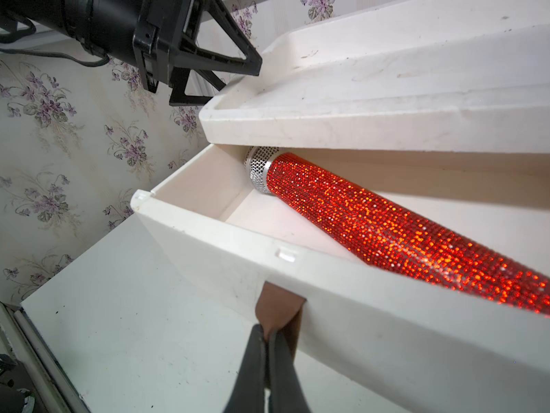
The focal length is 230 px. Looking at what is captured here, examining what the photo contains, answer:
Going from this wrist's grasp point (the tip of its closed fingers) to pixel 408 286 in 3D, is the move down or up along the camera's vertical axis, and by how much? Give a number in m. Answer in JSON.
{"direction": "up", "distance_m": 0.025}

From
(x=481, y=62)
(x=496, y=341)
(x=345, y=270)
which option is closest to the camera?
(x=496, y=341)

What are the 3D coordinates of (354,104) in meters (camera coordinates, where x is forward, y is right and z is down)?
(0.134, 0.045, -0.054)

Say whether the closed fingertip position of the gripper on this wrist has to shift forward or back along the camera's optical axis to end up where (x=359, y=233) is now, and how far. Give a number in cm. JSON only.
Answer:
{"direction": "forward", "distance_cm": 4.7}

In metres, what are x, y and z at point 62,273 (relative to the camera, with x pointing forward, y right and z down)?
(0.482, -0.461, 0.136)

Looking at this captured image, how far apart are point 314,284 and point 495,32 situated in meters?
0.266

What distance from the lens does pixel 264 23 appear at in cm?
63.4

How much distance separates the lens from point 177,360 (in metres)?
0.297

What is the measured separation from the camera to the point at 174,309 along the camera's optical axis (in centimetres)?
35.7

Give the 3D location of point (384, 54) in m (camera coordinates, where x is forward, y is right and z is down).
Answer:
(0.242, 0.112, -0.146)

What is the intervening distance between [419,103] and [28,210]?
2.339 feet

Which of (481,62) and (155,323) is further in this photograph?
(155,323)

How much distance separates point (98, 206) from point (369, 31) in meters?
0.684

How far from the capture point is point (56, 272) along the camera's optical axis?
53.2 centimetres

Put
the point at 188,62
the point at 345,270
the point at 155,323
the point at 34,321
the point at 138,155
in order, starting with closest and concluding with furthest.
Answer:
the point at 345,270, the point at 188,62, the point at 155,323, the point at 34,321, the point at 138,155

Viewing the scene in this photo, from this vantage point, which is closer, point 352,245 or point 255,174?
point 352,245

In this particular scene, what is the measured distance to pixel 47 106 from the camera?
0.483m

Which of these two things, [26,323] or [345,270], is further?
[26,323]

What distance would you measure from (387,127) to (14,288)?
74.5cm

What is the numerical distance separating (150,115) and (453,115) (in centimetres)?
75.3

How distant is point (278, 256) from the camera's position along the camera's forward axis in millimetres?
97

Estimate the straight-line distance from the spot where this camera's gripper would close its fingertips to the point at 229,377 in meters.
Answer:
0.229

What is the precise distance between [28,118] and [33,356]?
431mm

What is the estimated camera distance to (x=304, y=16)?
58.8 cm

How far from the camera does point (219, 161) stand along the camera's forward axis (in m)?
0.197

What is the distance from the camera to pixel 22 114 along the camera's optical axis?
45.4 cm

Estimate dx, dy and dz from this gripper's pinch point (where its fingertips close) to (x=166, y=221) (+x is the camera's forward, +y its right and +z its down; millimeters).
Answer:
(34, -58, -42)
